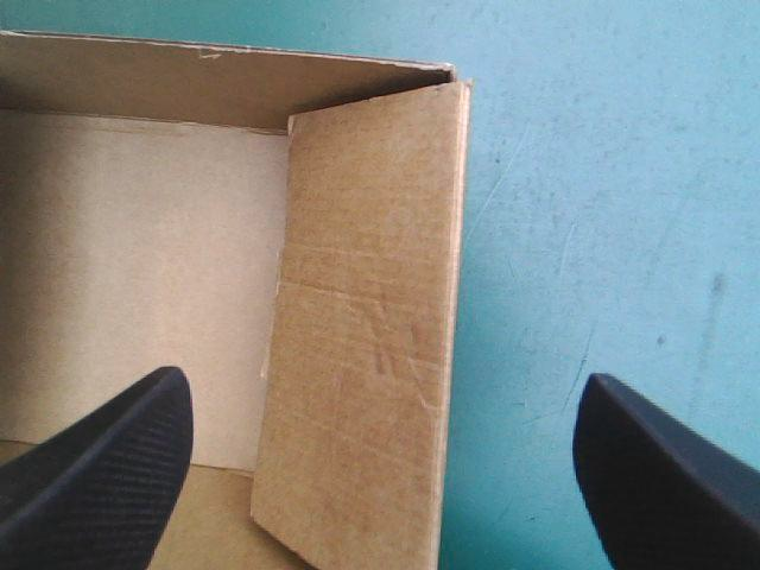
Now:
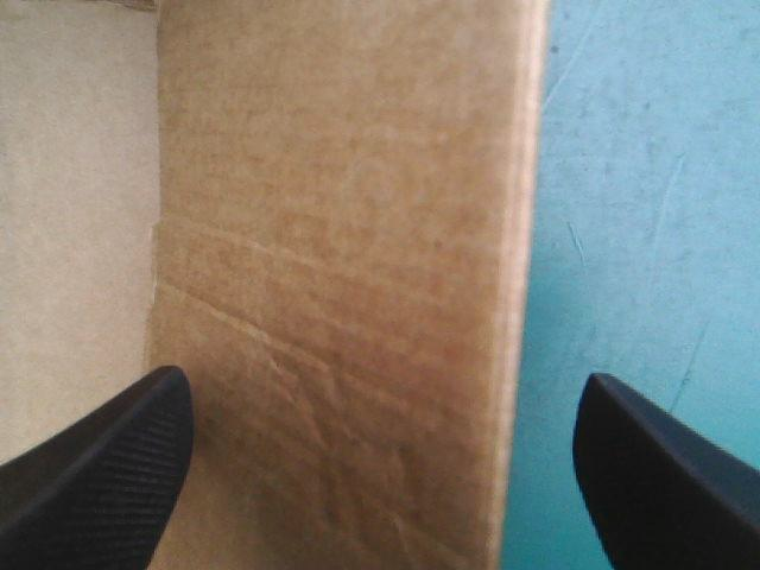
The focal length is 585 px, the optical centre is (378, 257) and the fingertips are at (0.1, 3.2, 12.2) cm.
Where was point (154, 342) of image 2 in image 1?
[277, 315]
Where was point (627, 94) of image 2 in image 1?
[540, 187]
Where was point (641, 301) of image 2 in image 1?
[554, 310]
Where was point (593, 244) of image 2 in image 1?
[523, 275]
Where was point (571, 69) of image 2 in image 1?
[508, 172]
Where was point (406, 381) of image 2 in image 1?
[413, 298]
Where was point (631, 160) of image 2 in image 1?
[543, 226]
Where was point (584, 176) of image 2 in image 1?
[517, 234]
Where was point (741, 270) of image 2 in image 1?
[613, 292]
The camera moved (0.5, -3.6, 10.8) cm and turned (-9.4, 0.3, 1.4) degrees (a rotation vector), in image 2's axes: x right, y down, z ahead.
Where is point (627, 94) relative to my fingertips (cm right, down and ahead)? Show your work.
Match in image 1: (540, 187)
Lens distortion: small
Without the rotation = (540, 187) rotated by (9.4, -0.3, -1.4) degrees = (539, 83)
Disparity in x = 539 - 627 = -88 px
Pixels from centre = 539 - 378 = 161 px
Depth = (focal length * move right - pixels from centre * move ahead) / disparity = (585 * 0.5 - 161 * 10.8) / (-88) = (292.5 - 1738.8) / (-88) = -1446.3 / (-88) = 16.4 cm
Right of the camera = (x - centre x) * depth / focal length = (627 - 378) * 16.4 / 585 = 7.0 cm
Down from the camera = (y - centre y) * depth / focal length = (94 - 257) * 16.4 / 585 = -4.6 cm
Offset = (right, down, depth) - fingertips = (7.0, -4.6, 16.4) - (0.1, 3.2, 12.2) = (6.9, -7.8, 4.2) cm
Would closing now pinch that exact spot? no
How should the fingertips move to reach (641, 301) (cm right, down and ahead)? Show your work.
Match in image 1: (554, 310)
Lens distortion: small
Without the rotation = (554, 310) rotated by (9.4, -0.3, -1.4) degrees = (551, 210)
Disparity in y = 210 - 301 = -91 px
Pixels from centre = 210 - 257 = -47 px
Depth = (focal length * move down - pixels from centre * move ahead) / disparity = (585 * (-3.6) - (-47) * 10.8) / (-91) = (-2106 - (-507.6)) / (-91) = -1598.4 / (-91) = 17.6 cm
Right of the camera = (x - centre x) * depth / focal length = (641 - 378) * 17.6 / 585 = 7.9 cm
Down from the camera = (y - centre y) * depth / focal length = (301 - 257) * 17.6 / 585 = 1.3 cm
Offset = (right, down, depth) - fingertips = (7.9, 1.3, 17.6) - (0.1, 3.2, 12.2) = (7.8, -1.9, 5.4) cm
Would closing now pinch that exact spot? no
